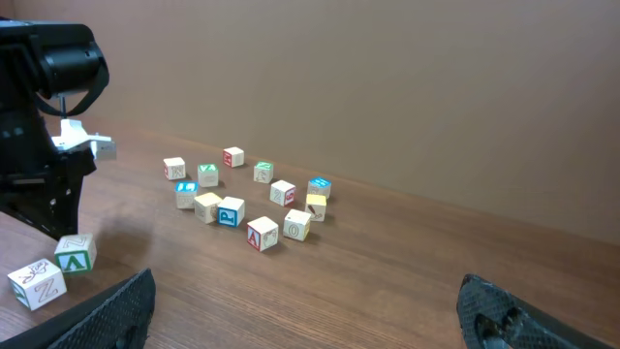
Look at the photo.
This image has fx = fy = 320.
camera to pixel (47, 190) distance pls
It's roughly 30.7 cm from the lens.
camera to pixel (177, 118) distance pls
It's roughly 74.2 cm from the lens.
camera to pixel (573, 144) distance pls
It's roughly 49.7 cm from the lens.
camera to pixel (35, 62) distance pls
It's roughly 28.5 cm from the lens.
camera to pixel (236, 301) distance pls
It's roughly 32.6 cm from the lens.
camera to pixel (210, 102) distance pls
It's roughly 69.4 cm from the lens.
